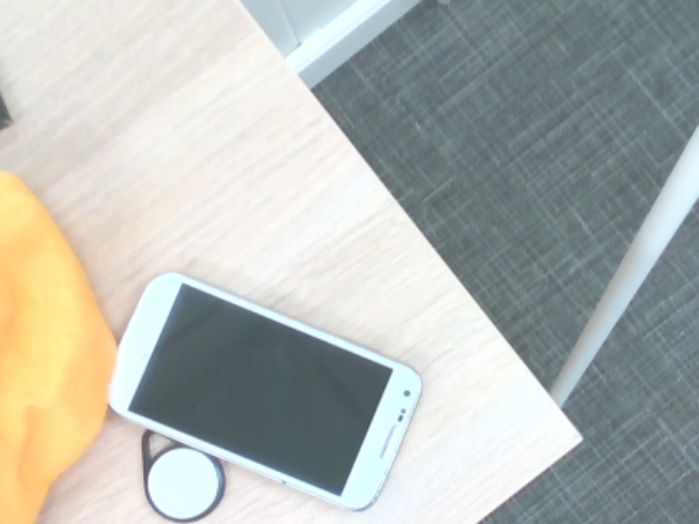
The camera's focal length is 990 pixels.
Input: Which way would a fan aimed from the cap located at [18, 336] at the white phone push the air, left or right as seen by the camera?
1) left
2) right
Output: 2
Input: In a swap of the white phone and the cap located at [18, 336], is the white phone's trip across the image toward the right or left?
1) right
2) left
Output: 2
